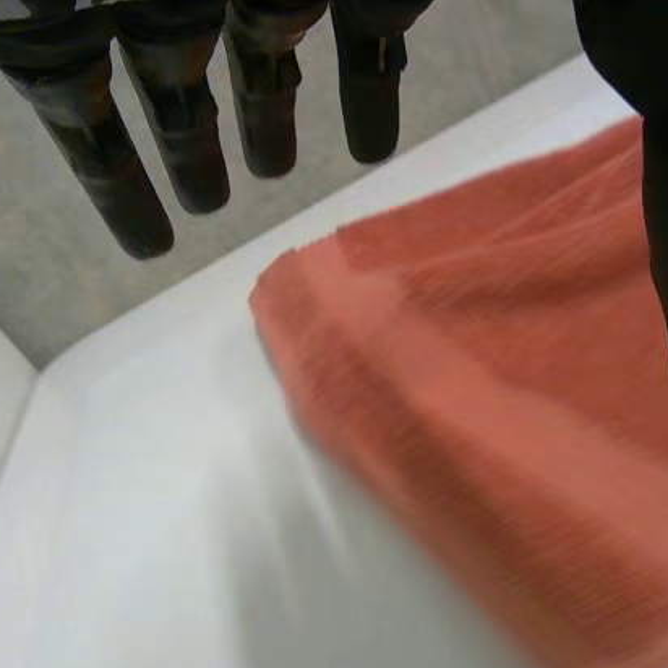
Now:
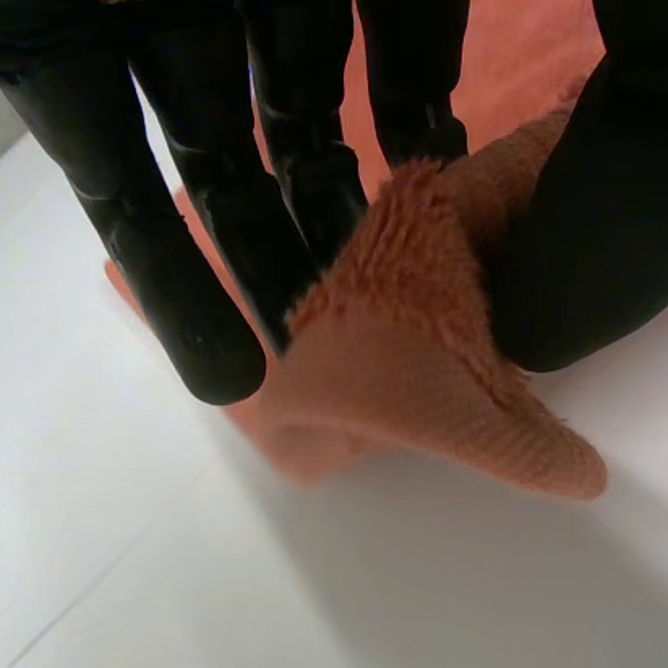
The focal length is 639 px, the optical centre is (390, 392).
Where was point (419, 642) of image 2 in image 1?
out of view
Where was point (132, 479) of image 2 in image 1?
[236, 648]
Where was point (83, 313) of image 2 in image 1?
[231, 436]
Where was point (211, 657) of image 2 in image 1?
out of view
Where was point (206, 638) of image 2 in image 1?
out of view
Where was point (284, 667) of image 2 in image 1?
out of view
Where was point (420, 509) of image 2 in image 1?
out of view
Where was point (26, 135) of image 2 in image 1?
[224, 257]
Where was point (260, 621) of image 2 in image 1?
out of view
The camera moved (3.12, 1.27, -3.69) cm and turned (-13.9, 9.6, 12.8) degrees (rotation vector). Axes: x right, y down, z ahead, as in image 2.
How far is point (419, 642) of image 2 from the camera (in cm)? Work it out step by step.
Match in image 1: out of view, so can't triangulate
Estimated depth ≈ 17.0 cm
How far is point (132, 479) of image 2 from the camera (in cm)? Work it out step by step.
Match in image 1: (236, 648)
Lens distortion: small
With the camera's turn undone = (236, 648) rotated by (13.9, -9.6, -12.8) degrees = (177, 528)
Disparity in y = 528 - 479 = 49 px
Pixels from centre = 528 - 392 = 136 px
Depth = (focal length × move down - pixels from centre × move ahead) / disparity = (639 × 1.27 - 136 × (-3.69)) / 49 = (811.53 - (-501.84)) / 49 = 1313.37 / 49 = 26.8 cm
